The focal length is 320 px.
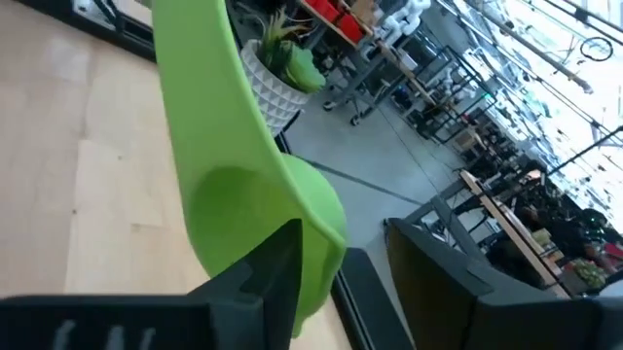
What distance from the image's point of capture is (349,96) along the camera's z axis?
381.7cm

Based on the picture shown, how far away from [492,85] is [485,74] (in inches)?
7.54

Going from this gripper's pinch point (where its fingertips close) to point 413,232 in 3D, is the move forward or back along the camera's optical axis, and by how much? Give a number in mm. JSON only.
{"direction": "back", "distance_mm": 19}

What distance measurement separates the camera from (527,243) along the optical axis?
2.147 m

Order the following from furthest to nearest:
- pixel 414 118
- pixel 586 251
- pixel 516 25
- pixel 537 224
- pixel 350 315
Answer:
pixel 414 118 → pixel 516 25 → pixel 537 224 → pixel 586 251 → pixel 350 315

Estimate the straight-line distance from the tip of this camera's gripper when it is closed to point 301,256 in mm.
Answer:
20

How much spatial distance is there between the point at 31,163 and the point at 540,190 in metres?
2.874

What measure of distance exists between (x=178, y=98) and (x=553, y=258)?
274.4 cm

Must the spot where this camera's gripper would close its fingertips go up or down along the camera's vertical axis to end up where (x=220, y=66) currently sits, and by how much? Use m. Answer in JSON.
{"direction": "up", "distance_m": 0.052}

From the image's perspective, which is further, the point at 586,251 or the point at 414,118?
the point at 414,118

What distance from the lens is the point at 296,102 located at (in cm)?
49.6

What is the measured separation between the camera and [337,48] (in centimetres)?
389.4

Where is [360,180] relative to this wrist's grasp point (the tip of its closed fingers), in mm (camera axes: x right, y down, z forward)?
(446, 10, 2933)

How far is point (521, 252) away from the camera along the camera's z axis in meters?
2.328

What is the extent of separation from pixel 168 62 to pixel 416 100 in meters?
5.518

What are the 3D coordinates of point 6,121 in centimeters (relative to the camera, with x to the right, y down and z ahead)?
(-27.6, -5.1, 28.1)

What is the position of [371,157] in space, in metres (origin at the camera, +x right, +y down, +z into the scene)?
(0.679, -0.227, 3.687)

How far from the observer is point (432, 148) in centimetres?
545.3

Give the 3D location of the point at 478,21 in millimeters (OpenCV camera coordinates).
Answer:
(2436, -2297, 4604)

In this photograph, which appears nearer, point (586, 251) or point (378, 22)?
point (586, 251)

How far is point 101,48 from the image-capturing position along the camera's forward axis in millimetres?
433

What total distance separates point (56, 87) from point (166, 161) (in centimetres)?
13.5

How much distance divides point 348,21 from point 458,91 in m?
2.477

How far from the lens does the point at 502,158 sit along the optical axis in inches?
184.55

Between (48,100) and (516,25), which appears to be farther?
(516,25)

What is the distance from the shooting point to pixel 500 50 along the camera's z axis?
4.532 m

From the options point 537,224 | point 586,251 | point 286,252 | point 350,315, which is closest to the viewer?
point 286,252
